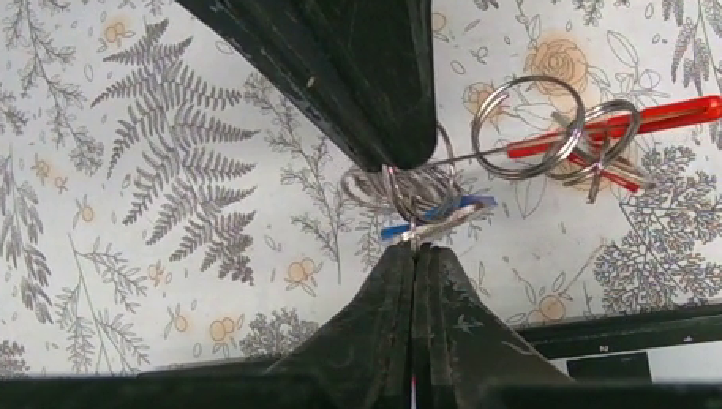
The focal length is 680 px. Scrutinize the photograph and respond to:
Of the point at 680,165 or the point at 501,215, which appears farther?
the point at 501,215

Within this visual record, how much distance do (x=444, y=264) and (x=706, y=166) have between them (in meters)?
0.218

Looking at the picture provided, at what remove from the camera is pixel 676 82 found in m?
0.293

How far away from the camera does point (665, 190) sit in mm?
298

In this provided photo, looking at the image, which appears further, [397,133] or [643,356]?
[643,356]

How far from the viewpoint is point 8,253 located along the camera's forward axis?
1.459 feet

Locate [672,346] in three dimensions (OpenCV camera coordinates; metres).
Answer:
(0.134, 0.061, 0.282)

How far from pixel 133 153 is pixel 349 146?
0.310 metres

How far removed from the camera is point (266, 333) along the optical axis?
379 mm

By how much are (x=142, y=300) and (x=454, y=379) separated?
1.182ft

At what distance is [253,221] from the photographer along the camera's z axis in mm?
379

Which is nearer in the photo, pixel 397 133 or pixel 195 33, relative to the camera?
pixel 397 133

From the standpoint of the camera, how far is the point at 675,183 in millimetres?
296

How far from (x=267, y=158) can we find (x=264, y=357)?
10.8 centimetres

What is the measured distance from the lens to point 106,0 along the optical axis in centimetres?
40.7

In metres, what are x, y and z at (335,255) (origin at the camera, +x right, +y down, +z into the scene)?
(-0.012, 0.026, 0.361)

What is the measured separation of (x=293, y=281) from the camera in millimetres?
372

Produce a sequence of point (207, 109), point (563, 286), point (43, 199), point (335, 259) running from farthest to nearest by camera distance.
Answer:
1. point (43, 199)
2. point (207, 109)
3. point (335, 259)
4. point (563, 286)

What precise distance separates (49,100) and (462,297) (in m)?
0.385

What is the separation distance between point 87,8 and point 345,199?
197mm

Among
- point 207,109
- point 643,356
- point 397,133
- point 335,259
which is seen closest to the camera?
point 397,133

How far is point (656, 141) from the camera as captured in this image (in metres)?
0.298

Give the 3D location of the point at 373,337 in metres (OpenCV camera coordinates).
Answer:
(0.002, 0.018, 0.091)
